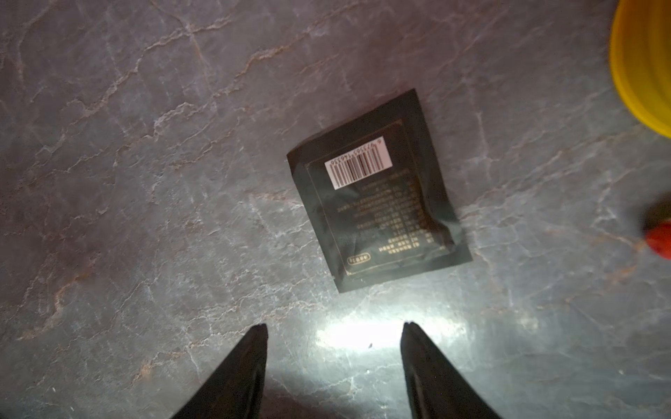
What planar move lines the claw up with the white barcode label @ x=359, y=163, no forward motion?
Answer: right: 1.5 cm / up: 4.7 cm
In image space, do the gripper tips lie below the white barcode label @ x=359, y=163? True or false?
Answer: true
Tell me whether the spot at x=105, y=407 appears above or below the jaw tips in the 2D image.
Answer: below
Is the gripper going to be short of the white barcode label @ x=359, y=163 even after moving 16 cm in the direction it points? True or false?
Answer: false
